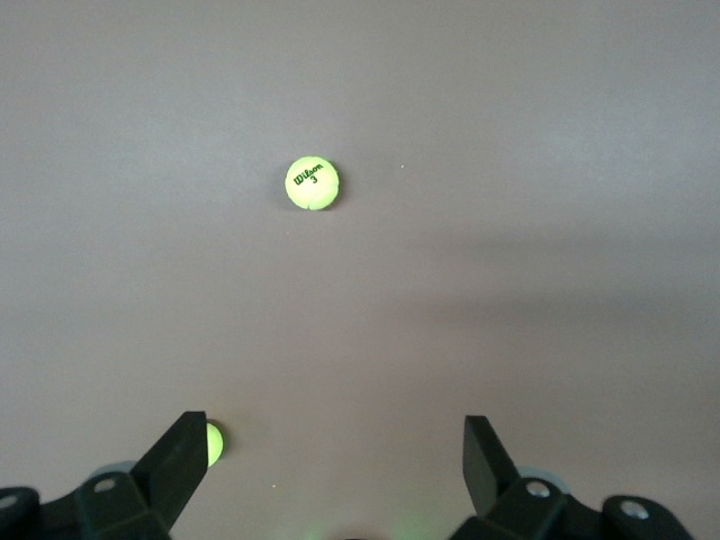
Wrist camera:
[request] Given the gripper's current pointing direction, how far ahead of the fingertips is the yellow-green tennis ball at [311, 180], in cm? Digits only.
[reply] 39.1
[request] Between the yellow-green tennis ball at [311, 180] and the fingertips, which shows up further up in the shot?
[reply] the yellow-green tennis ball at [311, 180]
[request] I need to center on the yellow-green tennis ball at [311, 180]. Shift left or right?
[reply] left
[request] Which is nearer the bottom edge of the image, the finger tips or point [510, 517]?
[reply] point [510, 517]
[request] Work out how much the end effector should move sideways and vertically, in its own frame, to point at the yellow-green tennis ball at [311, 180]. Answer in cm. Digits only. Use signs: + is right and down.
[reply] (-5.5, -14.5)
